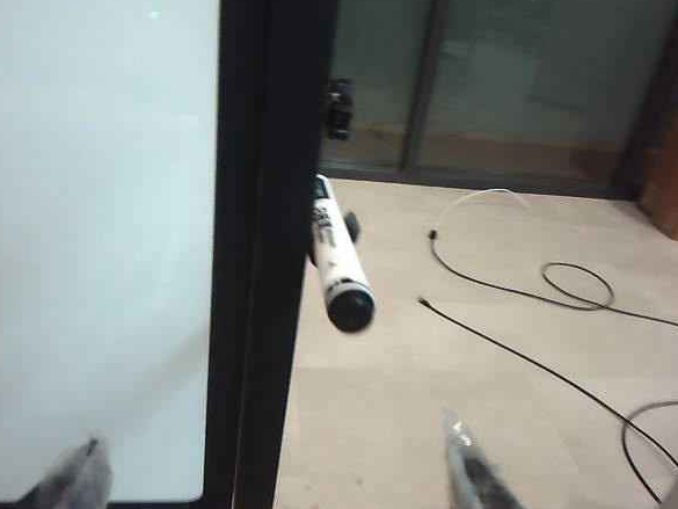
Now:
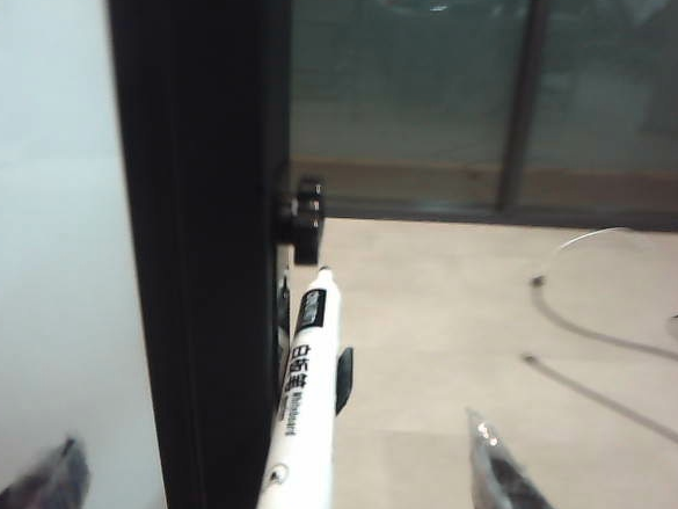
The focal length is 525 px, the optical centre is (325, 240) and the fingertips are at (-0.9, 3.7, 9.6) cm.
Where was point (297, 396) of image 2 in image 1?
[329, 230]
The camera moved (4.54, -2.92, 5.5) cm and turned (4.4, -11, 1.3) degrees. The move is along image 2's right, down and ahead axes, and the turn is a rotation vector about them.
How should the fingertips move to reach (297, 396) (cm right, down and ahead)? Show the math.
Same point in image 1: (329, 230)
Lens distortion: small
Without the rotation = (329, 230) rotated by (-4.4, 11, -1.3) degrees = (432, 269)
Disparity in x = 432 - 297 = 135 px
Pixels from centre = 432 - 325 = 107 px
Depth = (focal length · move right - pixels from centre · move ahead) / disparity = (525 · 4.54 - 107 · 5.5) / 135 = (2383.5 - 588.5) / 135 = 1795 / 135 = 13.3 cm
Right of the camera = (x - centre x) · depth / focal length = (297 - 325) · 13.3 / 525 = -0.7 cm
Down from the camera = (y - centre y) · depth / focal length = (396 - 240) · 13.3 / 525 = 4.0 cm
Offset = (right, down, depth) - fingertips = (-0.7, 4.0, 13.3) - (-0.9, 3.7, 9.6) = (0.2, 0.3, 3.7) cm
If I closed now, would that point be between the fingertips? no
